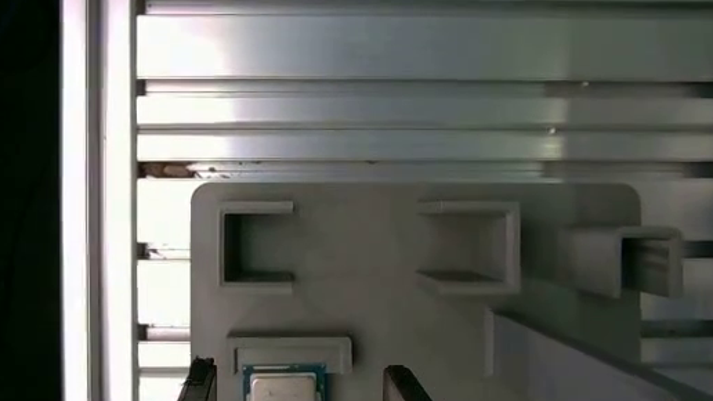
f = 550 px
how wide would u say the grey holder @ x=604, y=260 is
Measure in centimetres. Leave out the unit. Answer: 2.8
